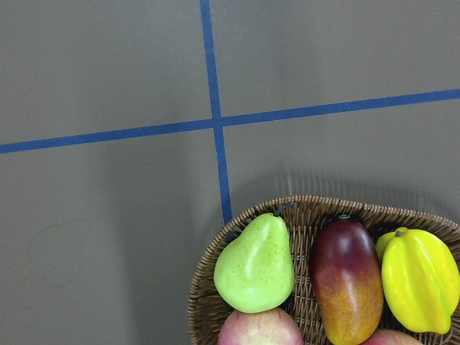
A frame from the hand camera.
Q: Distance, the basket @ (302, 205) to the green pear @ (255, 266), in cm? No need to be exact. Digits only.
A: 8
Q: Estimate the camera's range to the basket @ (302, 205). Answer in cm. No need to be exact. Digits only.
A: 32
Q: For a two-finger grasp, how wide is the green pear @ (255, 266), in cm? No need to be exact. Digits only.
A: 7
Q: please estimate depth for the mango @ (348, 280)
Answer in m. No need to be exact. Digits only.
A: 0.30
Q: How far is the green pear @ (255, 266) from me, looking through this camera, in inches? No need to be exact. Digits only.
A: 11
